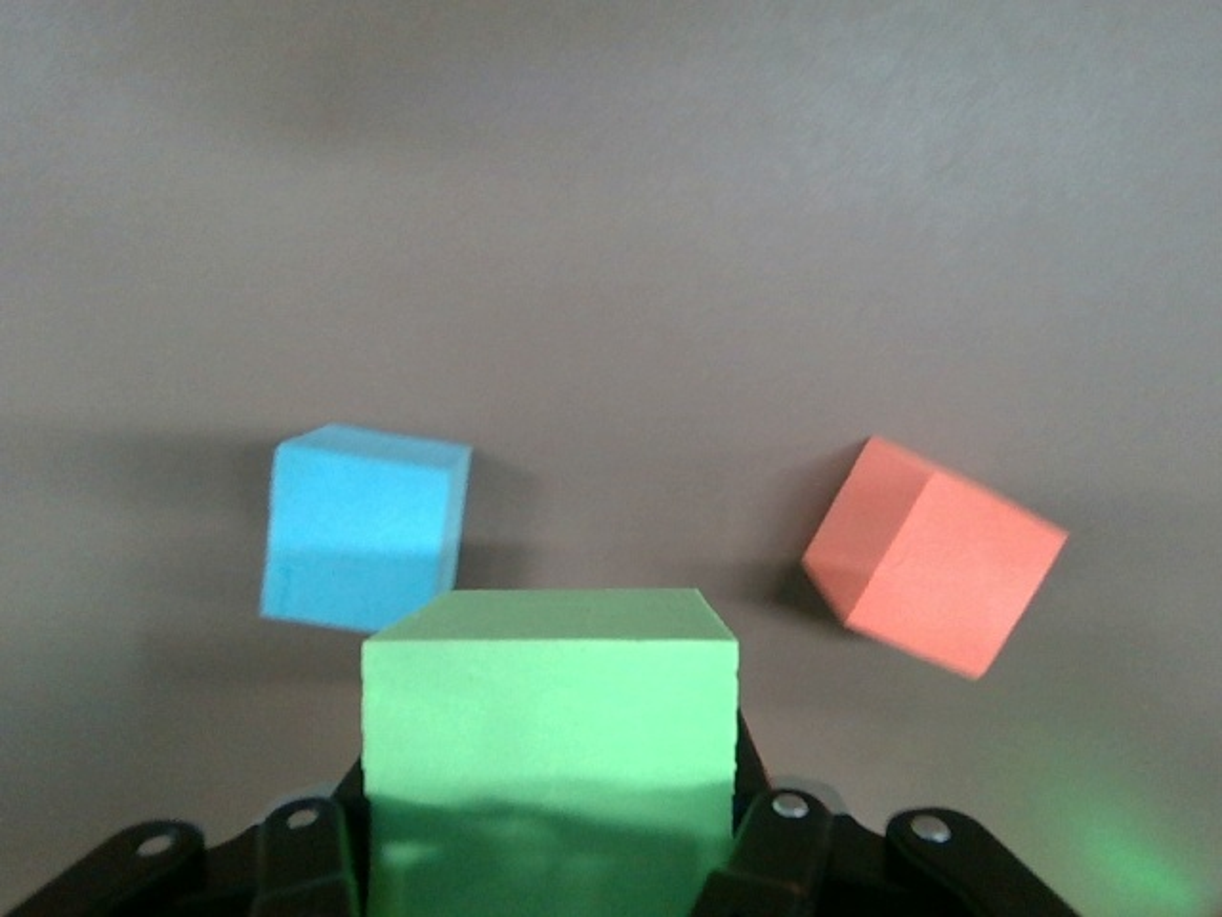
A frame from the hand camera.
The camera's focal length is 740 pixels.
Hauling the orange block located at column 927, row 562 over to the green block located at column 548, row 730, which side of the orange block located at column 927, row 562 is the leading side, left or right?
=> Left.
If you numbered the orange block located at column 927, row 562 and the light blue block located at column 367, row 501 from left to right, which would get number 1: the orange block located at column 927, row 562 or the light blue block located at column 367, row 501?
=> The light blue block.
What sign is the light blue block located at column 367, row 501's horizontal offset from centre if leftward counts as positive, positive or negative?
=> Positive.
If paint floods the photo upward from the bottom, does the light blue block located at column 367, row 501 stay clear of it longer than the green block located at column 548, row 730?
=> Yes.
